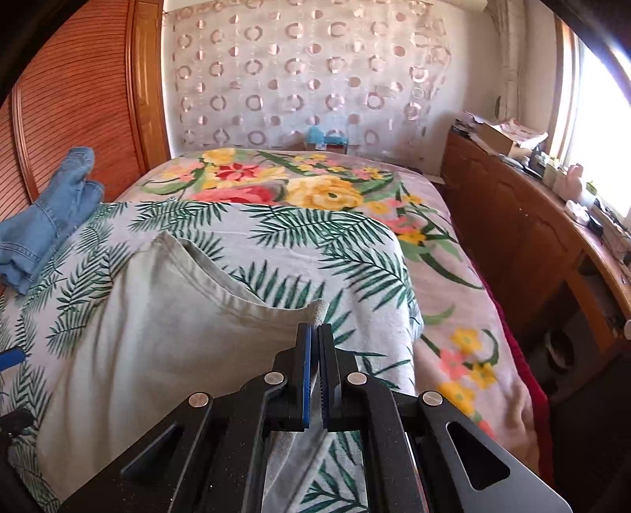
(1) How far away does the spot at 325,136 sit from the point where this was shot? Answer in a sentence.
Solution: In camera coordinates, the spot at 325,136 has a depth of 1.753 metres.
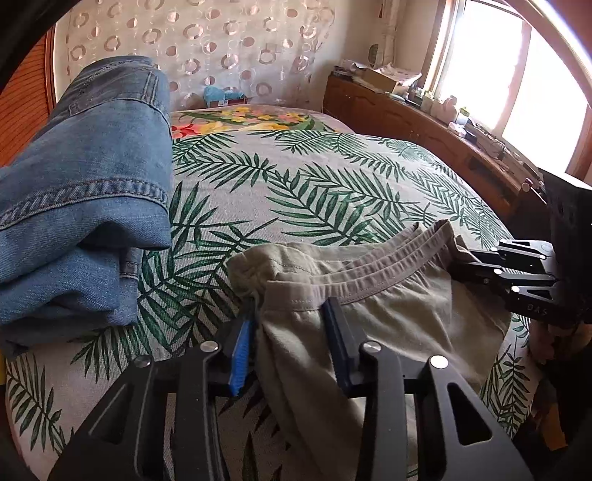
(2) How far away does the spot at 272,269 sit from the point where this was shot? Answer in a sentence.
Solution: In camera coordinates, the spot at 272,269 has a depth of 0.119 metres.
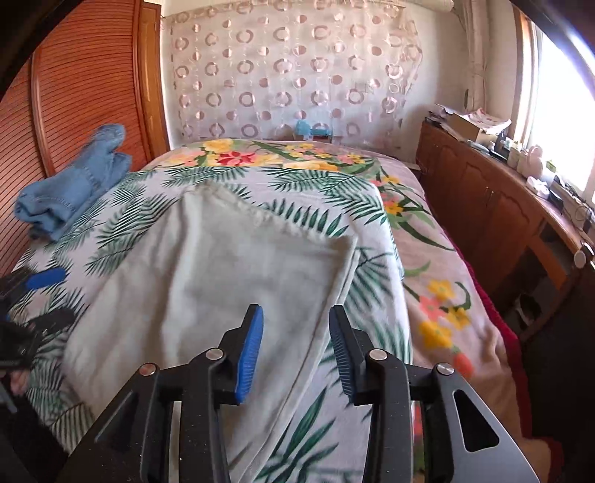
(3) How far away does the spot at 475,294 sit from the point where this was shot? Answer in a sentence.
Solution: In camera coordinates, the spot at 475,294 has a depth of 0.443 metres.
